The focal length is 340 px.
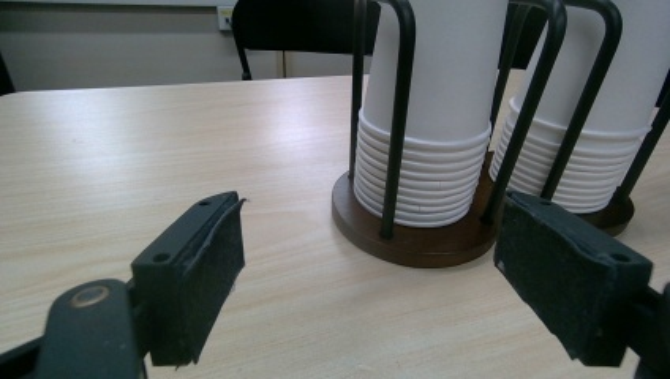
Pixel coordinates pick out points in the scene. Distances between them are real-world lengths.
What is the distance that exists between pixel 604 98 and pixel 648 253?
0.325 ft

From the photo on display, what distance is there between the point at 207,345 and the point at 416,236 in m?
0.117

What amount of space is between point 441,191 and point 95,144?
299mm

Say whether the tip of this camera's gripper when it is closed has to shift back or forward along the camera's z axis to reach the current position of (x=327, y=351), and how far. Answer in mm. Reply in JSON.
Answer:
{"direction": "forward", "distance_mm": 31}

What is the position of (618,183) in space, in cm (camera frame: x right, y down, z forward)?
(17.6, -0.4, 21.1)

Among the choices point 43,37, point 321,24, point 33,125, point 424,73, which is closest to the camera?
point 424,73

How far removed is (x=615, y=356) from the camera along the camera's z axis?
6.5cm

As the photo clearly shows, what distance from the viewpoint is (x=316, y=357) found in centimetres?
14.2

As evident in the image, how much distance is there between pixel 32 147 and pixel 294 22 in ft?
2.548

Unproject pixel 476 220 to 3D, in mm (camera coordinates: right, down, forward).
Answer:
(85, 18, 206)

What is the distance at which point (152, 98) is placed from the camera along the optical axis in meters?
0.414

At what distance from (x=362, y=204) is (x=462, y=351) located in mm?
98

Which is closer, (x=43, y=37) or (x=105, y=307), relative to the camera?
(x=105, y=307)

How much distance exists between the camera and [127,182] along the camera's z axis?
252mm

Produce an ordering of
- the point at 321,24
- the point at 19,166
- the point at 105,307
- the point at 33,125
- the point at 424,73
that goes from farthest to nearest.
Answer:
the point at 321,24 > the point at 33,125 > the point at 19,166 > the point at 424,73 > the point at 105,307

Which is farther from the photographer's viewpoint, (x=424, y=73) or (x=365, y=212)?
(x=365, y=212)

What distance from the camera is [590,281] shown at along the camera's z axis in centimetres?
6.4

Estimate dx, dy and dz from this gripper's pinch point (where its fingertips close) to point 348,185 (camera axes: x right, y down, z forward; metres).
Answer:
(-0.001, -0.010, 0.120)

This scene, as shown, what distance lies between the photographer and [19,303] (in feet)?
0.524

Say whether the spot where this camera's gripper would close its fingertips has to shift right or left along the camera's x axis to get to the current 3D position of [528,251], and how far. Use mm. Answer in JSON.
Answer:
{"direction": "right", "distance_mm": 37}

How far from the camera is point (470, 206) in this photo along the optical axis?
8.52 inches

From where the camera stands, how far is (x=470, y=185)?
0.193 m

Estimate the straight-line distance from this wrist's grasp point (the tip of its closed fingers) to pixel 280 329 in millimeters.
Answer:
76

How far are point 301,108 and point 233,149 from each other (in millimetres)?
126

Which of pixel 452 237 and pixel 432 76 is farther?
pixel 452 237

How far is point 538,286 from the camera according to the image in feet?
0.259

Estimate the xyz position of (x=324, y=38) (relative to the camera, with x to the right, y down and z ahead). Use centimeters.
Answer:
(-3.0, -42.7, 96.7)
